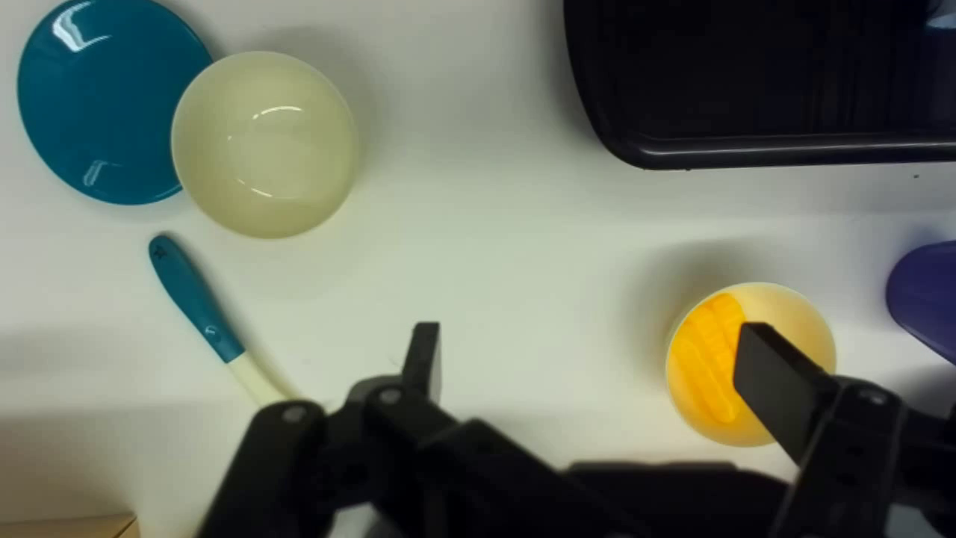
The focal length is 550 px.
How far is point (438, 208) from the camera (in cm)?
28.5
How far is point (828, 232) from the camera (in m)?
0.291
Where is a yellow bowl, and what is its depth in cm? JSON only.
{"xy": [792, 309], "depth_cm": 26.3}
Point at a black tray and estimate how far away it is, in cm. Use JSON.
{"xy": [747, 75], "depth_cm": 27.5}
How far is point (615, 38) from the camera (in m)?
0.271
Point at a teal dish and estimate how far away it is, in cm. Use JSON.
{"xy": [104, 98], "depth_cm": 26.9}
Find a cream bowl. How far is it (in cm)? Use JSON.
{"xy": [264, 146], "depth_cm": 26.6}
